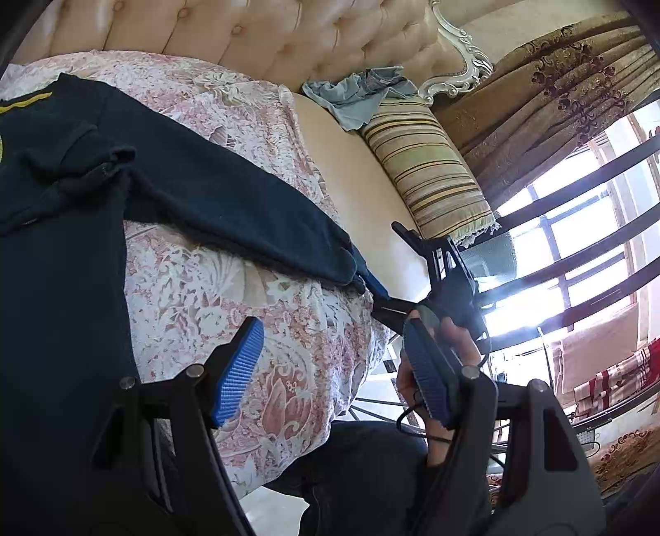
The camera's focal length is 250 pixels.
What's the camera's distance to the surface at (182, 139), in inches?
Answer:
The surface at (182, 139) sits about 7.3 in away.
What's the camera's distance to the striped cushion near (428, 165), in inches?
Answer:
The striped cushion near (428, 165) sits about 23.9 in away.
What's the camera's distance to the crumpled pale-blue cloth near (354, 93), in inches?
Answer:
The crumpled pale-blue cloth near (354, 93) sits about 22.9 in away.
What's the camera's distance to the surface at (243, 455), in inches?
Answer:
The surface at (243, 455) sits about 5.1 in away.
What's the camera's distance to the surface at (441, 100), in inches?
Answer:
The surface at (441, 100) sits about 34.6 in away.
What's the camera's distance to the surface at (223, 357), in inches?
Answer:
The surface at (223, 357) sits about 3.2 in away.
